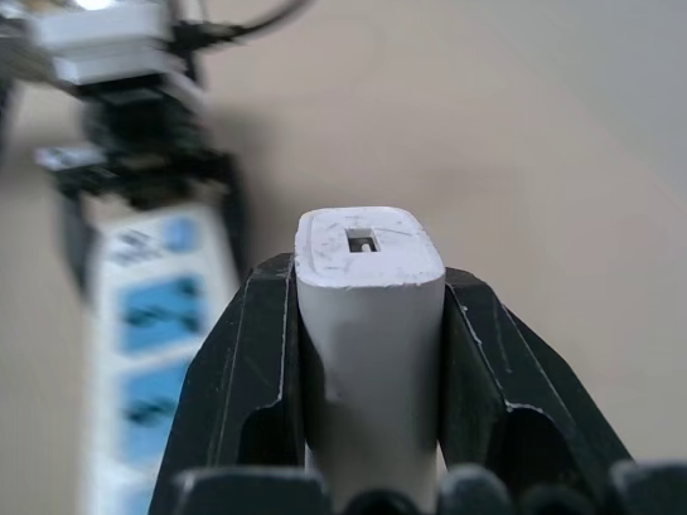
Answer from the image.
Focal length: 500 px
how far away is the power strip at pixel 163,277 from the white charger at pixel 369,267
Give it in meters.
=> 0.151 m or so.
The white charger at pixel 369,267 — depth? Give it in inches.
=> That's 2.9 in.
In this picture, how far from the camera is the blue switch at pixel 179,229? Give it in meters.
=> I'd say 0.223 m.
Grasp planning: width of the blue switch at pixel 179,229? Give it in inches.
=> Looks like 0.6 in.
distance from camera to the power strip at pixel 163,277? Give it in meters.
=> 0.205 m, roughly.
